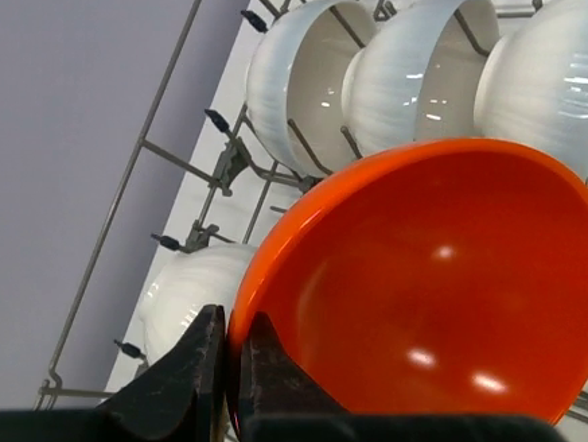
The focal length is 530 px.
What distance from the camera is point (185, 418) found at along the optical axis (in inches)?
2.84

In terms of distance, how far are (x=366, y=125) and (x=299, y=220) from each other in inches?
7.94

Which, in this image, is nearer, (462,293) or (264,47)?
(462,293)

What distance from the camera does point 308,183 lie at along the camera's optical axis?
1.397 feet

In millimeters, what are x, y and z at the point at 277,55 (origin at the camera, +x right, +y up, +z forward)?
(-11, 102, 336)

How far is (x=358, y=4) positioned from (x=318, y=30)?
0.133ft

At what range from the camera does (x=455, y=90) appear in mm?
339

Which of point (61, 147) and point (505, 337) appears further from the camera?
point (61, 147)

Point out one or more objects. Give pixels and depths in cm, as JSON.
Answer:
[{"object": "red bowl", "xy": [446, 285], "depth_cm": 17.5}]

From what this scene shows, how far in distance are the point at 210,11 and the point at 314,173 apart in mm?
301

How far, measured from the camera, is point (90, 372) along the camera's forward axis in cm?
55.8

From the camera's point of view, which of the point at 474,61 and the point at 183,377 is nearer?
the point at 183,377

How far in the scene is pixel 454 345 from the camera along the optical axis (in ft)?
0.586

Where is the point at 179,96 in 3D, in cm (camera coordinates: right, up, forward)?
(-12.5, 13.4, 57.8)

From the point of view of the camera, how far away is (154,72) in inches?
21.57

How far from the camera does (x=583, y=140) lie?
232 millimetres

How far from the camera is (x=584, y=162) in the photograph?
0.767 feet

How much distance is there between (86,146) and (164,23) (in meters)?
0.151
